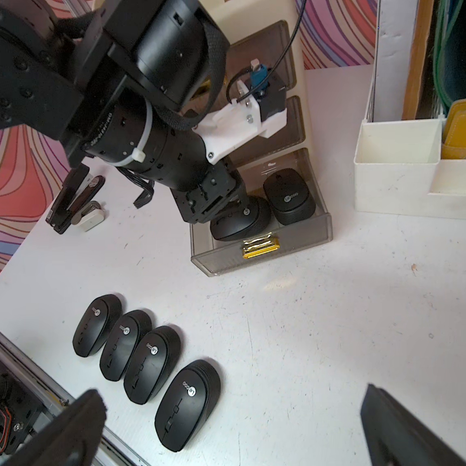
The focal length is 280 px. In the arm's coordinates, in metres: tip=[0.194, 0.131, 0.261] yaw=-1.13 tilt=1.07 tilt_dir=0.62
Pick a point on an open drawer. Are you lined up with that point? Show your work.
Open drawer: pixel (227, 258)
Where the gripper would land if lowered straight down: (314, 430)
Gap right in the picture ≈ -0.091 m
Gap up in the picture ≈ 0.192 m
Picture right, in the arm's axes = (cos(yaw), sin(yaw)) = (cos(-1.13), sin(-1.13)) = (0.427, -0.904)
Picture up, in the arm's axes = (-sin(yaw), cos(yaw)) = (0.904, 0.427)
Move = gap right × picture right + gap up × picture up = -0.091 × (0.427, -0.904) + 0.192 × (0.904, 0.427) = (0.135, 0.164) m
New position = tip + move = (0.194, 0.131) + (0.135, 0.164) = (0.329, 0.295) m
Distance to move = √(0.135² + 0.164²) = 0.212 m
Lined up (within 0.02 m)? 0.212 ≥ 0.02, so no
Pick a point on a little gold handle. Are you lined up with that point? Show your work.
Little gold handle: pixel (260, 249)
Where the gripper would land if lowered straight down: (314, 430)
Gap right in the picture ≈ -0.042 m
Gap up in the picture ≈ 0.197 m
Picture right, in the arm's axes = (cos(yaw), sin(yaw)) = (cos(-1.13), sin(-1.13)) = (0.427, -0.904)
Picture up, in the arm's axes = (-sin(yaw), cos(yaw)) = (0.904, 0.427)
Move = gap right × picture right + gap up × picture up = -0.042 × (0.427, -0.904) + 0.197 × (0.904, 0.427) = (0.160, 0.122) m
New position = tip + move = (0.194, 0.131) + (0.160, 0.122) = (0.354, 0.253) m
Distance to move = √(0.160² + 0.122²) = 0.201 m
Lined up (within 0.02 m)? 0.201 ≥ 0.02, so no
